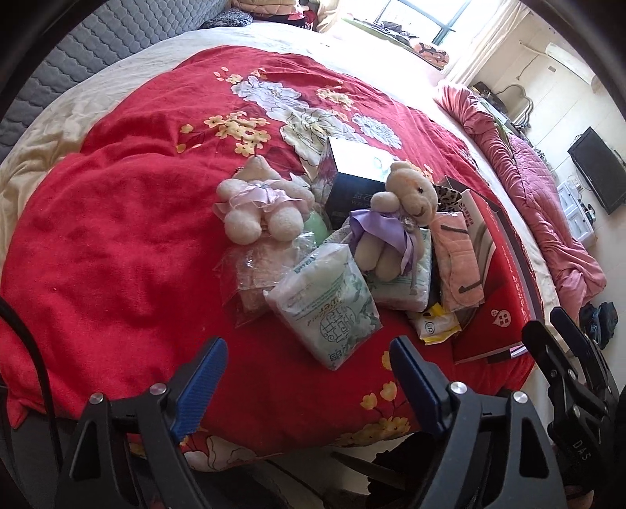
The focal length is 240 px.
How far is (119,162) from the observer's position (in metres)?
0.176

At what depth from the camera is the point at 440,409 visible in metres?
0.061

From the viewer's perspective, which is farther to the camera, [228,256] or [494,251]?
[494,251]

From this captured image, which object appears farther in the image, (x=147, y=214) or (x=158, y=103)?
(x=158, y=103)

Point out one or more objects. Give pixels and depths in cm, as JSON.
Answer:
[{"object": "dark box", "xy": [356, 176], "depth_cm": 18.9}, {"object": "red floral blanket", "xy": [117, 235], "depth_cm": 14.7}, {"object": "green-printed tissue pack", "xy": [329, 305], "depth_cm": 13.8}, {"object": "pink folded cloth", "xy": [458, 259], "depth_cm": 19.2}, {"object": "purple dress", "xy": [395, 219], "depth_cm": 16.5}]

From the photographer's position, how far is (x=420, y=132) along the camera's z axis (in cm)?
48.7

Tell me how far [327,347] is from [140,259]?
155 mm

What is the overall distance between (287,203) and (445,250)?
0.148m

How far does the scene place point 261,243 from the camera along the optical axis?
0.502 ft

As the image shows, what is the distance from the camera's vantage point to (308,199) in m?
0.173

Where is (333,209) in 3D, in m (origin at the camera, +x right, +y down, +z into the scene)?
(0.021, -0.060, 0.219)

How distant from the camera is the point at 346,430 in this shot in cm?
16.6

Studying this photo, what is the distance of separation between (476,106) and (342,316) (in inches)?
48.26

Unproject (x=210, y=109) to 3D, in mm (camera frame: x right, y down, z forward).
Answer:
(-139, -227, 254)

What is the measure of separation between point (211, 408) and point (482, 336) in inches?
9.60

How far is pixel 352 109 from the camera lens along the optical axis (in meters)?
0.406

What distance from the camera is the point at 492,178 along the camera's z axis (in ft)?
2.041

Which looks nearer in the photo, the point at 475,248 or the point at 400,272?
the point at 400,272
